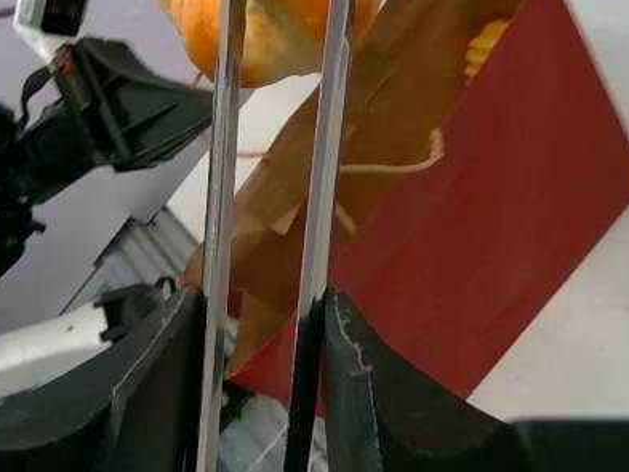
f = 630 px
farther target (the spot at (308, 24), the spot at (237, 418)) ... the spot at (237, 418)
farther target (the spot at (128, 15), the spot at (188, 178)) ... the spot at (188, 178)
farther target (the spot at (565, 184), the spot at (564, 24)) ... the spot at (565, 184)
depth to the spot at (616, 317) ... 0.53 m
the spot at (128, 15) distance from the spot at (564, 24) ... 0.60 m
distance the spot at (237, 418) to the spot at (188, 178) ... 0.40 m
